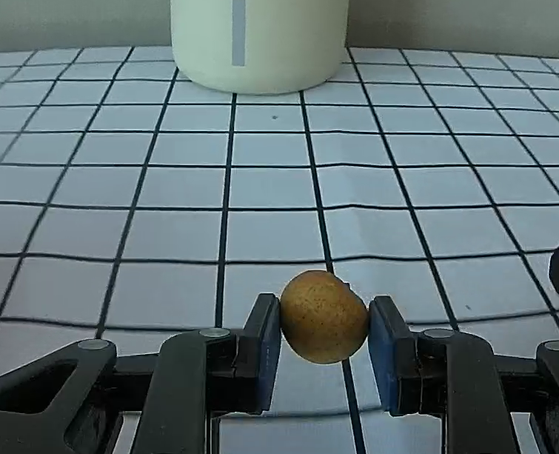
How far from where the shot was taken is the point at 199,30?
358mm

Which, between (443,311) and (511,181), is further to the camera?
(511,181)

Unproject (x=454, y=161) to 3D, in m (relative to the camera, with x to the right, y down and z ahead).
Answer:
(0.105, -0.039, 0.320)

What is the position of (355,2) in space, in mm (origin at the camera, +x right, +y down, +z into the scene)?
(67, -204, 473)

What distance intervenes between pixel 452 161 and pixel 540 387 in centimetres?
25.1

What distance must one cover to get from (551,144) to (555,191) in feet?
0.20

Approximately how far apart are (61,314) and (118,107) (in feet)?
0.63

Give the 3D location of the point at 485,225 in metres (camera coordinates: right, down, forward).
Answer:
(0.105, 0.000, 0.270)

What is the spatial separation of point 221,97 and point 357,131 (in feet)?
0.33

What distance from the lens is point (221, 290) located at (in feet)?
0.76

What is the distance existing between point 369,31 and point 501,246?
0.30m

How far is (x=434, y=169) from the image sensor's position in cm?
31.1

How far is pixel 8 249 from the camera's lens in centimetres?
24.5

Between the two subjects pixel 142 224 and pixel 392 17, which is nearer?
pixel 142 224

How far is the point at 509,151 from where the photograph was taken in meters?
0.33

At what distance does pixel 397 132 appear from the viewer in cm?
34.6

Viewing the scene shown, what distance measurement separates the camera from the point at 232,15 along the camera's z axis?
1.119 ft

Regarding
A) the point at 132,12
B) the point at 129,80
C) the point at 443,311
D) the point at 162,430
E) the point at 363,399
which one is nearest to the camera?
the point at 162,430

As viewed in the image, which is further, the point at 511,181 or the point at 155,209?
the point at 511,181

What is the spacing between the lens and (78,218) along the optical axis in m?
0.27

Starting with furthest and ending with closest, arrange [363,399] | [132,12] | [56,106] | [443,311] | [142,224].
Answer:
[132,12]
[56,106]
[142,224]
[443,311]
[363,399]

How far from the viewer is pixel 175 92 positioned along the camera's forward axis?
0.39m

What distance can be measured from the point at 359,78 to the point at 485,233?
0.19m
